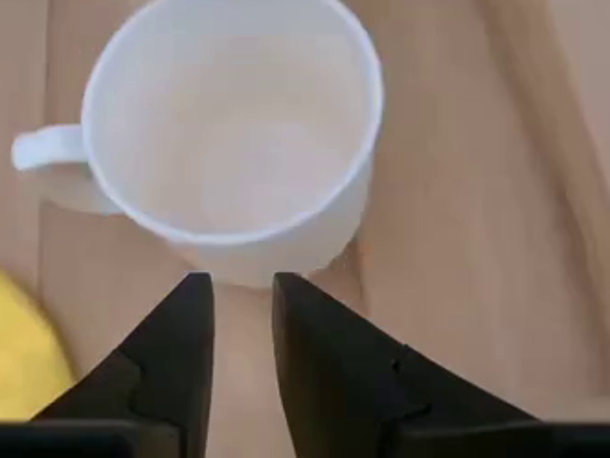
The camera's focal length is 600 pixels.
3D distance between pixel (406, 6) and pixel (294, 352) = 21.5cm
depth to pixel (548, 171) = 24.7cm
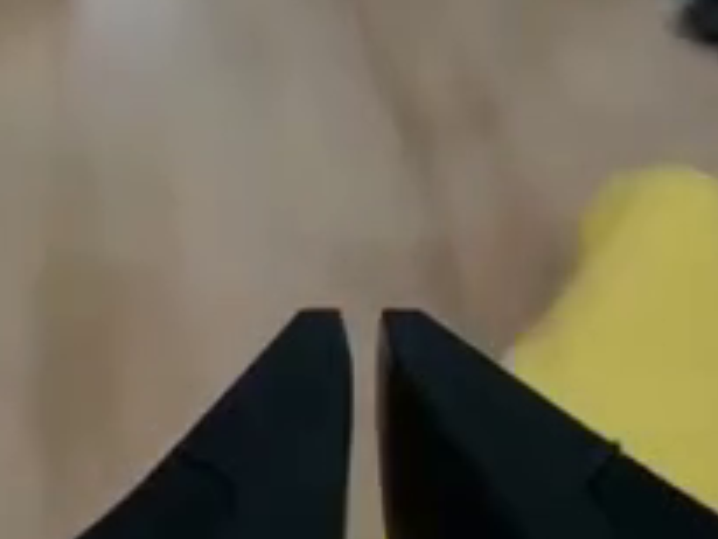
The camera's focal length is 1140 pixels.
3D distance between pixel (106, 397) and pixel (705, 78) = 35.0cm
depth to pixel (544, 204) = 44.0cm
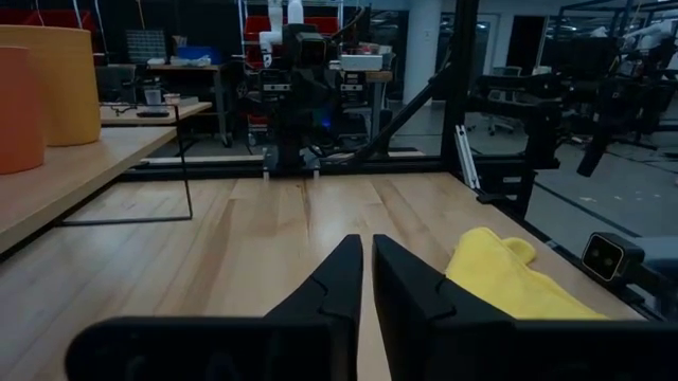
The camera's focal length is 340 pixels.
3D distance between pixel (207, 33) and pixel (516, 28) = 370.4cm
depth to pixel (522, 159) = 80.1cm
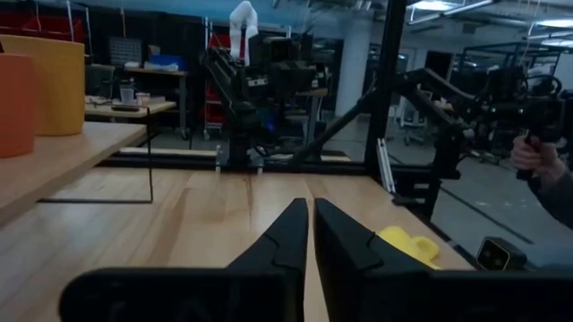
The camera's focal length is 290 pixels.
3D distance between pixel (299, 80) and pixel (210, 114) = 329.3cm
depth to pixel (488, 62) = 447.3cm
